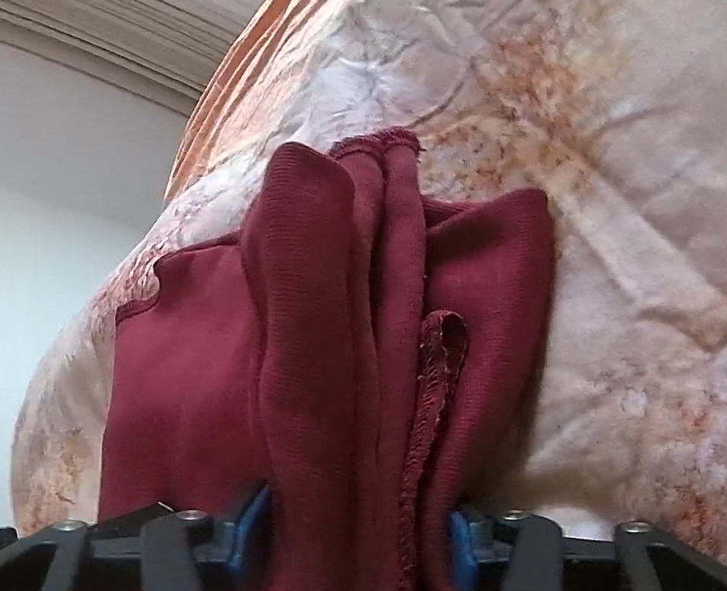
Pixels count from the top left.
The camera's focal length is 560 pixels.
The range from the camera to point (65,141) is 2010 mm.
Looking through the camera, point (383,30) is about 301 mm away.
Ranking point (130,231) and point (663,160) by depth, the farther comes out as point (130,231).
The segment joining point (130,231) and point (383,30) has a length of 1951 mm.
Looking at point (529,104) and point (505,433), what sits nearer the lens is point (505,433).
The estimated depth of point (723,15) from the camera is 126 mm.
